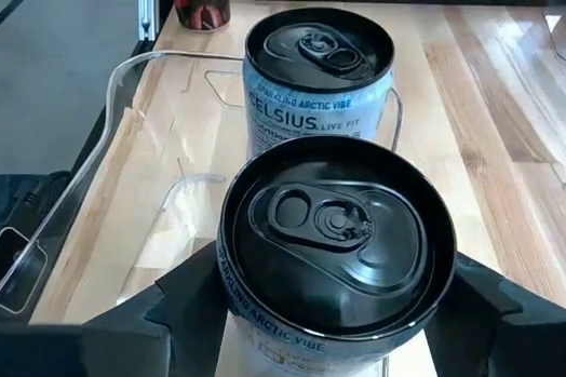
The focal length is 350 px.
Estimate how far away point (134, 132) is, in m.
0.330
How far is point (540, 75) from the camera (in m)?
0.384
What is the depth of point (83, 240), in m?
0.262
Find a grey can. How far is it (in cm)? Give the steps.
Position in the image: (319, 75)
Opposite edges: (245, 84), (393, 73)
Span in the image = √((393 - 245)² + (84 - 73)²) = 148 px
Real span ≈ 5.3 cm
Distance = focal length × real span / span in the image = 350 × 5.3 / 148 = 12.5 cm
